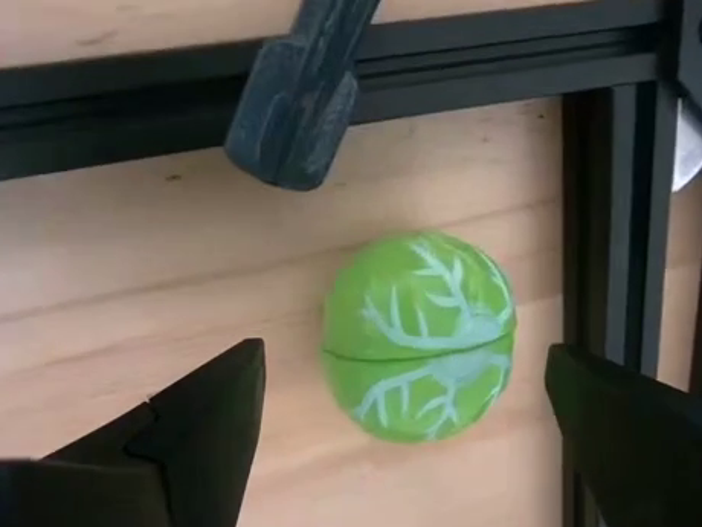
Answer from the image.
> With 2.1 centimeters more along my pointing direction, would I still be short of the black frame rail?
yes
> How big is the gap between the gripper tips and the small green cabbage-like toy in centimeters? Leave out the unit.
0.7
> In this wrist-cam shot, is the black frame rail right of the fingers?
yes
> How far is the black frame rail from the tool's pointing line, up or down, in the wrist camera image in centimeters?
up: 1.8
